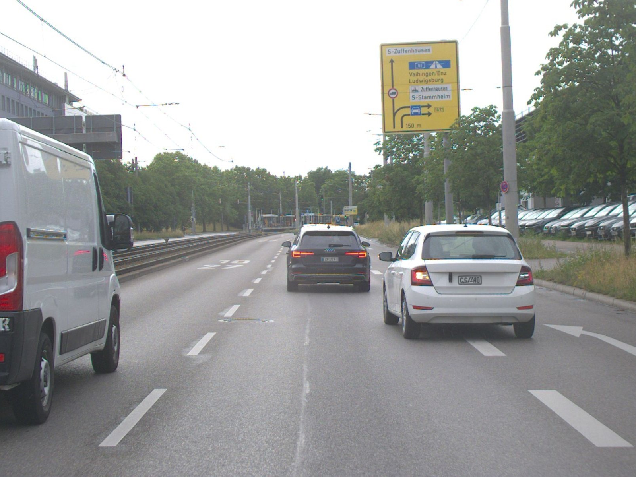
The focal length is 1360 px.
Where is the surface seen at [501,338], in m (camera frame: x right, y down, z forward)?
(2.32, 1.25, 17.20)

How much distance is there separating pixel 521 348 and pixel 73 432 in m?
7.65

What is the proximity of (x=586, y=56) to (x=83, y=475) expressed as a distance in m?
23.4

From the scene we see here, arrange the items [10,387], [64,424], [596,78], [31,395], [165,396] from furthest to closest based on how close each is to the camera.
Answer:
[596,78] > [165,396] > [64,424] > [31,395] > [10,387]

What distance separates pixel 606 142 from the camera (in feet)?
96.2

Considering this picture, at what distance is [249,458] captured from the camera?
869 centimetres

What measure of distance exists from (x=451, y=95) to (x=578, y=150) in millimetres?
27562

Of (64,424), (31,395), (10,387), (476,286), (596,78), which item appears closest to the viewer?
(10,387)

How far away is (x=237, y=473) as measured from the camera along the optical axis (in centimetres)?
824

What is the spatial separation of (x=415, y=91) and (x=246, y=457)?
48757 mm

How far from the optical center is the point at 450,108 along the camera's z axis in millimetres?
56517

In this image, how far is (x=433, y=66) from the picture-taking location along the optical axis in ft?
185

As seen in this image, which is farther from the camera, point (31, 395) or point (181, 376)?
point (181, 376)

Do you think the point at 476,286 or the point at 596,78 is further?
the point at 596,78

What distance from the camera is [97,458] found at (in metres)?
8.57

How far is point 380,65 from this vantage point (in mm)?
56645

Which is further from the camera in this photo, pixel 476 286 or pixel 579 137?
pixel 579 137

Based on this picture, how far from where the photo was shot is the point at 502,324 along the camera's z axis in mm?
16204

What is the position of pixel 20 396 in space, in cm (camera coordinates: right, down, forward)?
(-194, 103, 889)

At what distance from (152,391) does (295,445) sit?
319 centimetres

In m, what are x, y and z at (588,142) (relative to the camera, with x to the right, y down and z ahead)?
(5.82, -2.06, 29.39)

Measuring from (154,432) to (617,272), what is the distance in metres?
18.4

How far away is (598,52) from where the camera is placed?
30.3 meters
